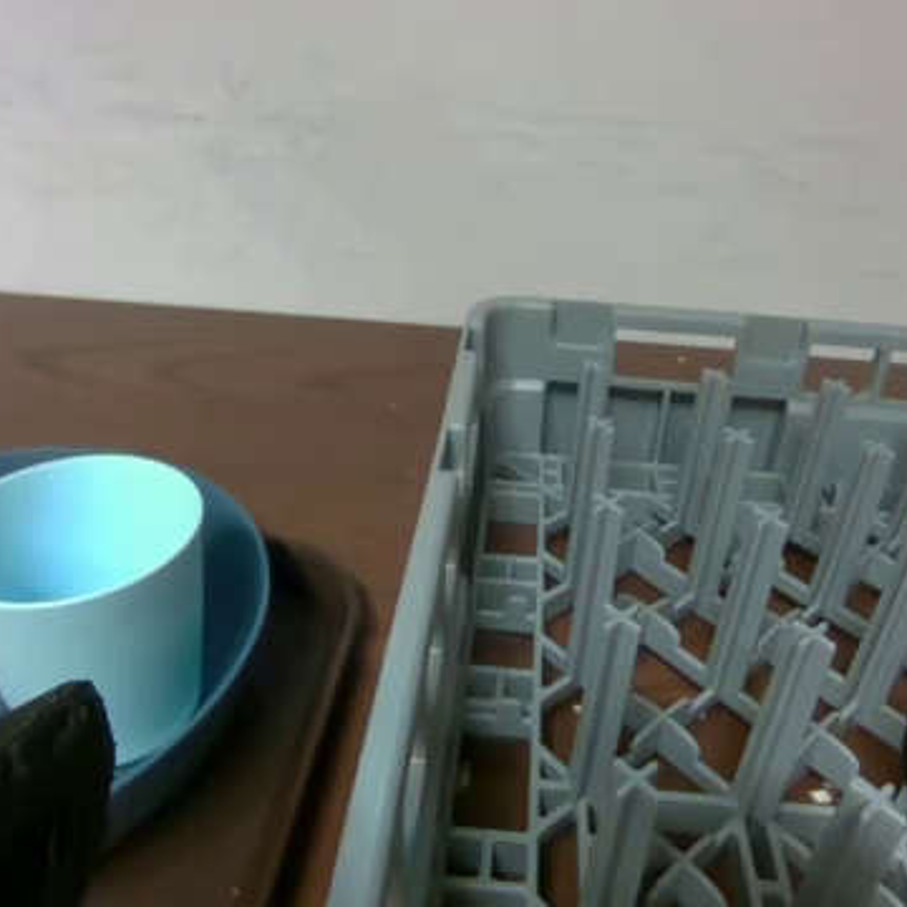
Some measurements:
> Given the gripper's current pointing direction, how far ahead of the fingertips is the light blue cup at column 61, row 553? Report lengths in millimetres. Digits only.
166
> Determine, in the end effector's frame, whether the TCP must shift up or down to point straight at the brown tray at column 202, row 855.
down
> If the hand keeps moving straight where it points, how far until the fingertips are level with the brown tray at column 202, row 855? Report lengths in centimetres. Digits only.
10.1
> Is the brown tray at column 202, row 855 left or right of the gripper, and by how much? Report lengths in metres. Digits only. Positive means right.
-0.087
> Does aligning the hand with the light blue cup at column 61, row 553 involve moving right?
no
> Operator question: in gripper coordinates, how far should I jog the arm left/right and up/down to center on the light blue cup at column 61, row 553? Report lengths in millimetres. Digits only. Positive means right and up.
[-147, -76]
